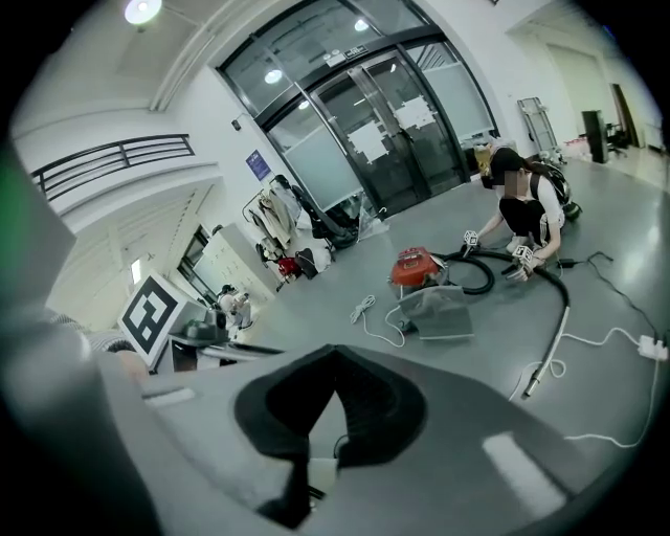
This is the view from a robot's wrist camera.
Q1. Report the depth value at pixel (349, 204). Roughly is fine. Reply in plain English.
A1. The distance from the camera to pixel (349, 204) is 287 cm.

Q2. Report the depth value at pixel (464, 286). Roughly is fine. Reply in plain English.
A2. The distance from the camera to pixel (464, 286) is 88 cm.

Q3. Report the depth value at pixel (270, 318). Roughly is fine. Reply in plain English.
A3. The distance from the camera to pixel (270, 318) is 215 cm.

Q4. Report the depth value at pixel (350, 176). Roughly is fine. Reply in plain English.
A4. The distance from the camera to pixel (350, 176) is 238 cm.

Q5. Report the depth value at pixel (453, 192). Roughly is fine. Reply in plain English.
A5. The distance from the camera to pixel (453, 192) is 204 cm.

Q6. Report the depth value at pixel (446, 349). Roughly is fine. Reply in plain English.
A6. The distance from the camera to pixel (446, 349) is 67 cm.

